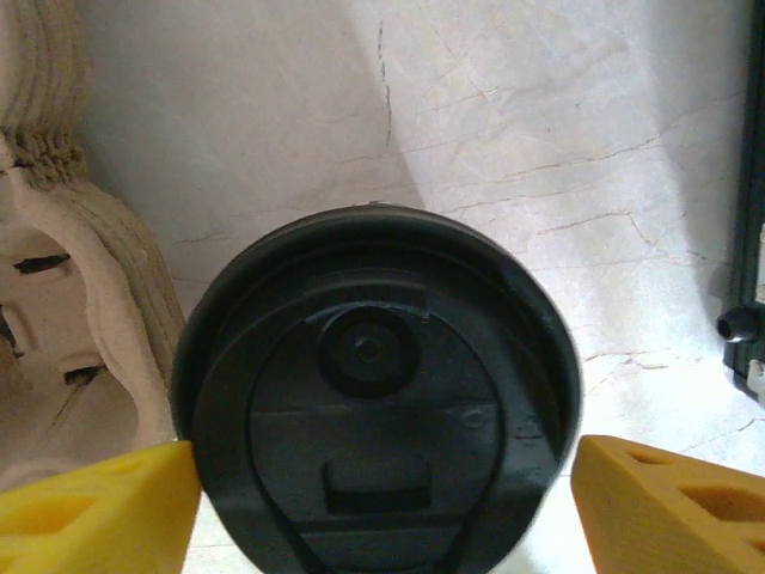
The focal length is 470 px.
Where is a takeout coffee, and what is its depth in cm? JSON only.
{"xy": [378, 395], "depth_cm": 8.7}
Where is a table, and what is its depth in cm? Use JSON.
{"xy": [562, 154], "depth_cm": 18.9}
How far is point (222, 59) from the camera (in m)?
0.178
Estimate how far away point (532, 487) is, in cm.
9.1
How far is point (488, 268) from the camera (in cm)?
9.0
